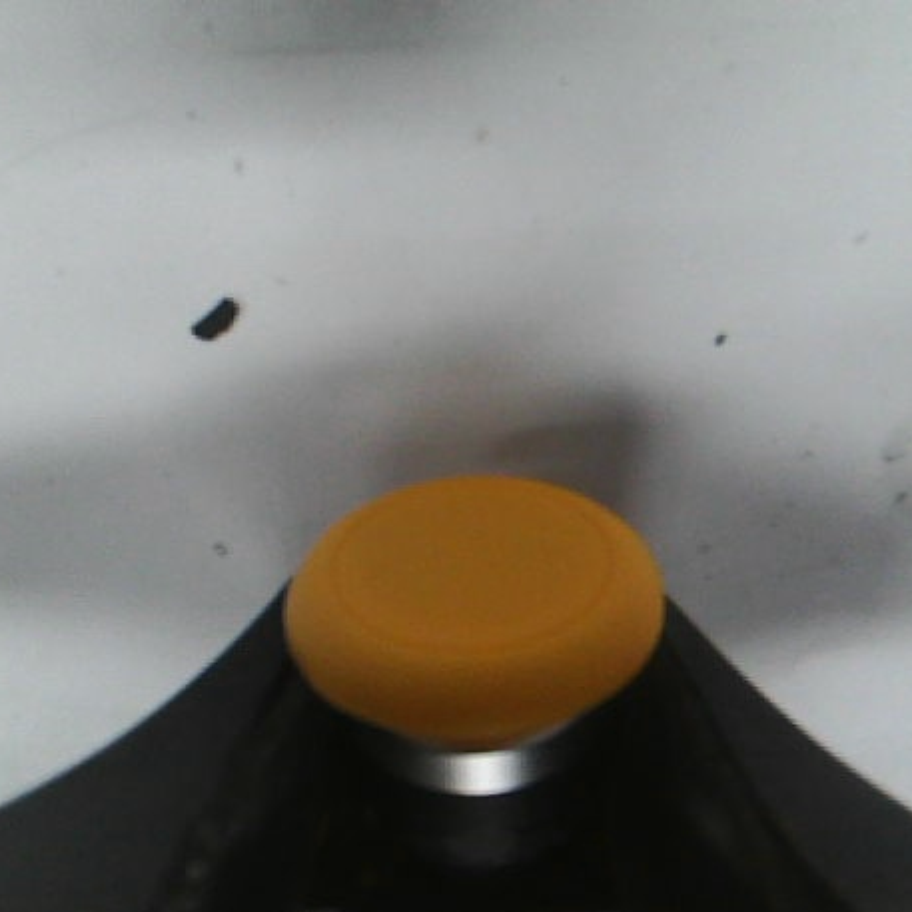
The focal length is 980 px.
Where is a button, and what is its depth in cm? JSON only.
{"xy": [473, 609], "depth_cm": 9.7}
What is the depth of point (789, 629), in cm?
13.5
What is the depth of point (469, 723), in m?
0.089
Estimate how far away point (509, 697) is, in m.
0.090
